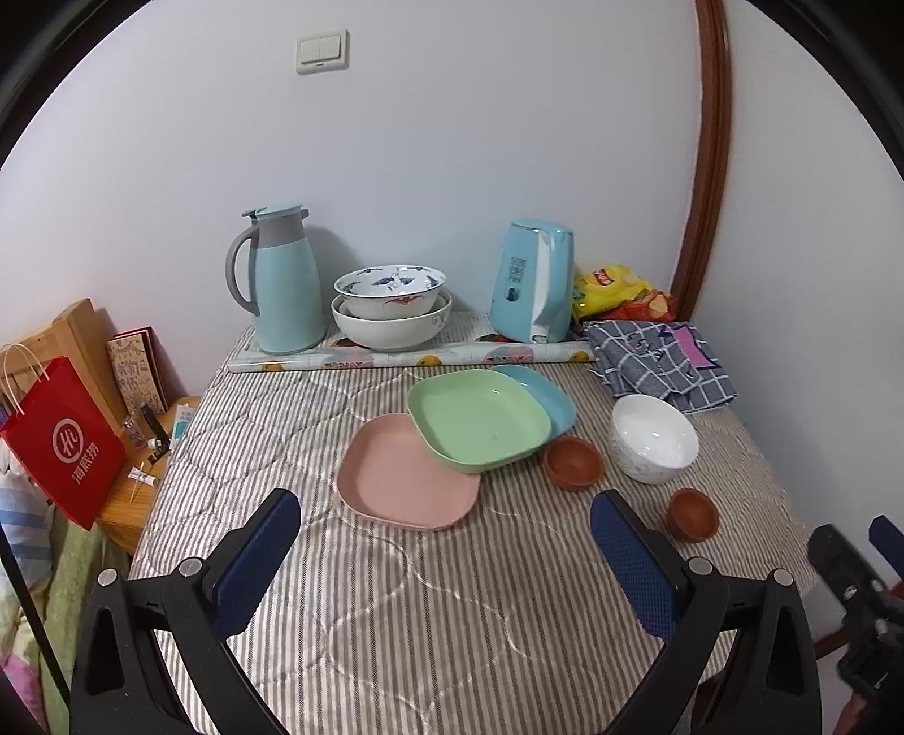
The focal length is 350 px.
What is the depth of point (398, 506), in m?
0.33
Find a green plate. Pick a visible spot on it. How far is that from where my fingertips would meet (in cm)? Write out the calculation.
Where the fingertips would meet: at (446, 482), depth ≈ 13.1 cm
Green plate: at (478, 419), depth ≈ 39.3 cm
Forward = object depth − fingertip depth = 39.3 − 13.1 = 26.2 cm
Right of the fingertips ≈ 3.6 cm
Down from the fingertips ≈ -0.3 cm
Distance = √(forward² + right² + down²) = √(26.2² + 3.6² + (-0.3)²) = 26.4 cm
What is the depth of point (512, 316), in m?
0.56
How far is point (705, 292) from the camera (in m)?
0.63
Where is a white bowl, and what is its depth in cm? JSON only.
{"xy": [654, 442], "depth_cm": 38.5}
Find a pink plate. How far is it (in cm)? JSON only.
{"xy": [390, 478], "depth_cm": 35.8}
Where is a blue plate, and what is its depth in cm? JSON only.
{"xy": [547, 394], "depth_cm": 45.7}
